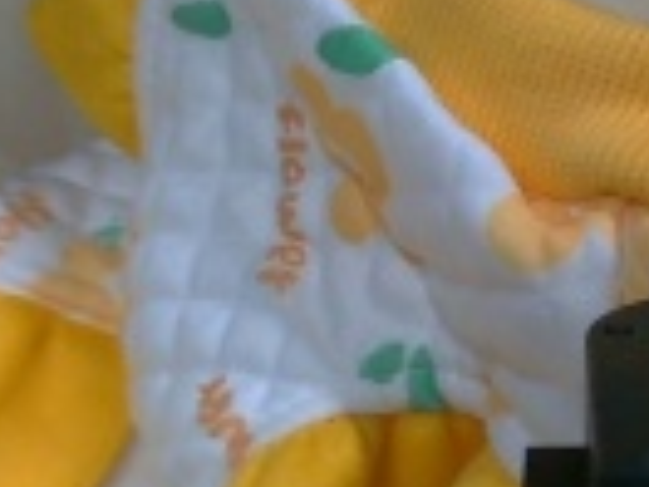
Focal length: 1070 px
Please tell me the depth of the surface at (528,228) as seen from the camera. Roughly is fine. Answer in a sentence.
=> The depth of the surface at (528,228) is 99 mm.
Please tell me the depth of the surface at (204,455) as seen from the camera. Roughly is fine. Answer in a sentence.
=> The depth of the surface at (204,455) is 136 mm.
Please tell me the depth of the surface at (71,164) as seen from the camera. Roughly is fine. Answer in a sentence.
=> The depth of the surface at (71,164) is 260 mm.
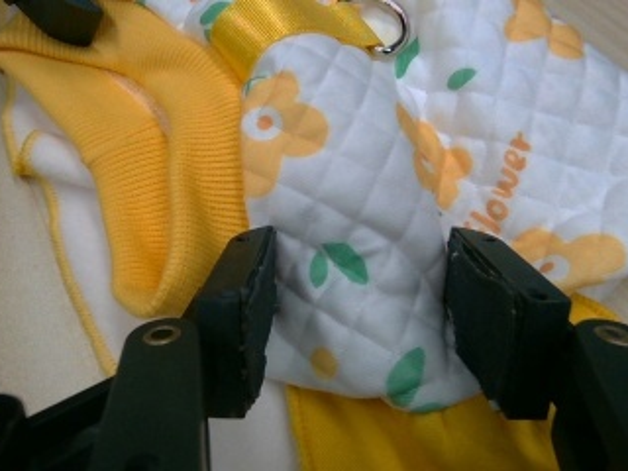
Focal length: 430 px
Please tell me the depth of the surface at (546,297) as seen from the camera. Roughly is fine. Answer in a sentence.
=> The depth of the surface at (546,297) is 66 mm.
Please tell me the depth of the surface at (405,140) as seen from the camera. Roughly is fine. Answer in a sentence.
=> The depth of the surface at (405,140) is 89 mm.
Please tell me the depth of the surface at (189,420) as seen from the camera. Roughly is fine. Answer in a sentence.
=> The depth of the surface at (189,420) is 50 mm.
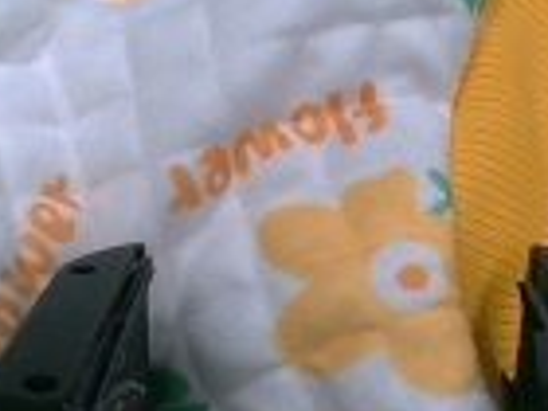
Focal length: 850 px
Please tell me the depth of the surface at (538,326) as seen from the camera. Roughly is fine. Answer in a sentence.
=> The depth of the surface at (538,326) is 89 mm.
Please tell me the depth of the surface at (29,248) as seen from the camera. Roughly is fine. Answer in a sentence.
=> The depth of the surface at (29,248) is 98 mm.
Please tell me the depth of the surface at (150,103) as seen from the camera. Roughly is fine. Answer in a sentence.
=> The depth of the surface at (150,103) is 102 mm.
